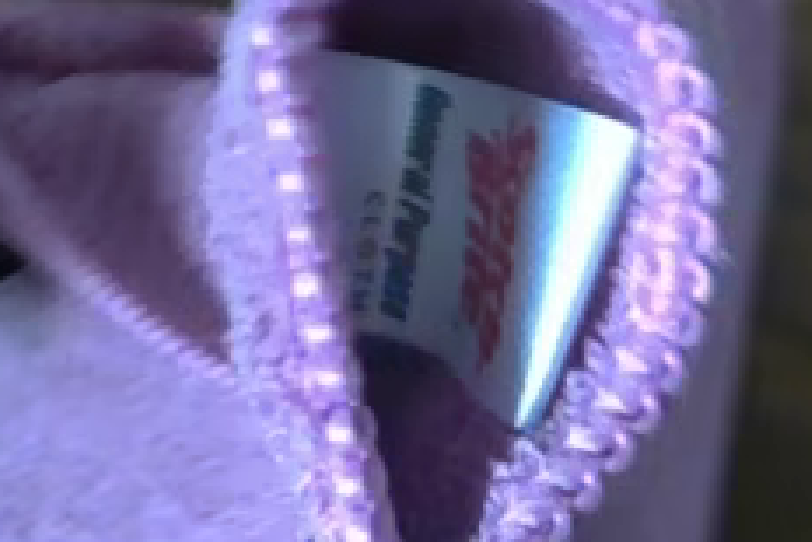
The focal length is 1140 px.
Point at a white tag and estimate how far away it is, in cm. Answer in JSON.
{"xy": [477, 169], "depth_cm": 8.8}
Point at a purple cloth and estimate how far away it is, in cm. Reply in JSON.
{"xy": [47, 501], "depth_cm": 20.2}
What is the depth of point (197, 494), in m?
0.19
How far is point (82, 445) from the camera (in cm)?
20.3
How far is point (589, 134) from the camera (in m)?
0.09
